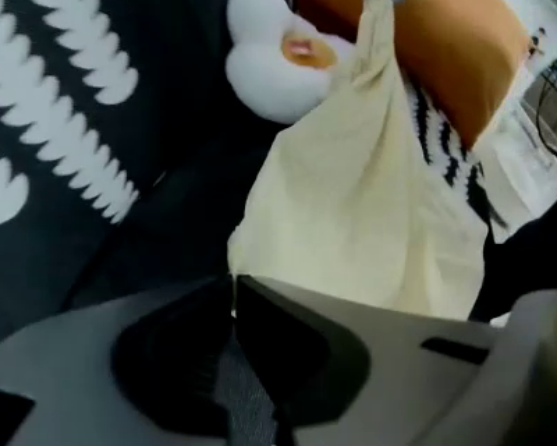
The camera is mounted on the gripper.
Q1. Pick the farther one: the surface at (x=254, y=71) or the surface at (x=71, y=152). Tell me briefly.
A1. I think the surface at (x=254, y=71).

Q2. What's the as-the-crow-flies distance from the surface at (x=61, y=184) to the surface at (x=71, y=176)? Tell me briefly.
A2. Just about 1.1 centimeters.

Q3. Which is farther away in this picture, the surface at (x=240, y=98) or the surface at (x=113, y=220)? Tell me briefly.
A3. The surface at (x=240, y=98).

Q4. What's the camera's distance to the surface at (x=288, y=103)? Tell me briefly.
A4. I'd say 26.1 centimeters.

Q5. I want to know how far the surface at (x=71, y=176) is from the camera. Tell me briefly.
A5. The camera is 11.7 centimeters from the surface at (x=71, y=176).

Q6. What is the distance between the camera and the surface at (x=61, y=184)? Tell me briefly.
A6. Looks like 11.1 centimeters.

